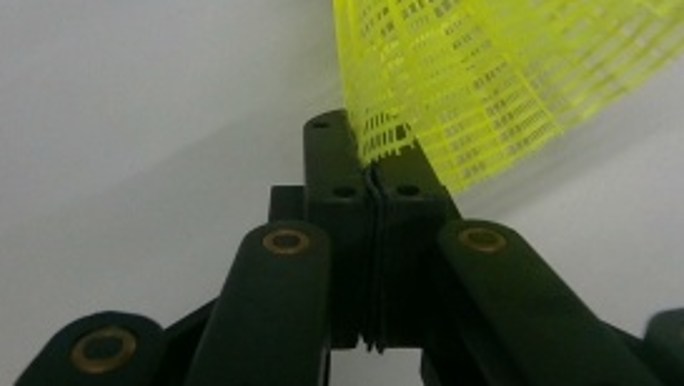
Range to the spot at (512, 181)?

about 5.1 inches

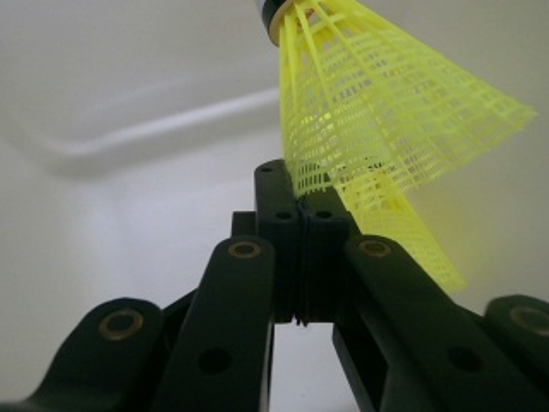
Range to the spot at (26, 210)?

about 7.4 inches

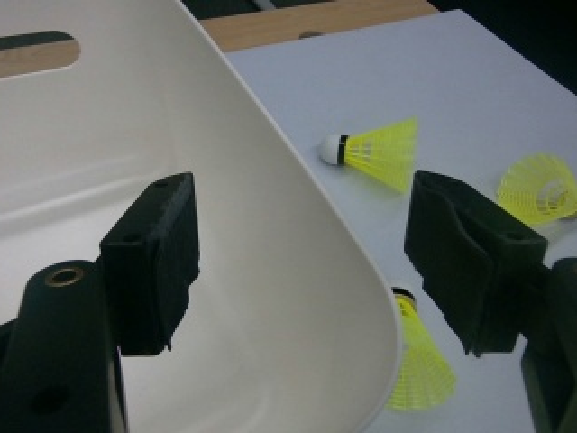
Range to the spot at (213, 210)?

about 10.4 inches

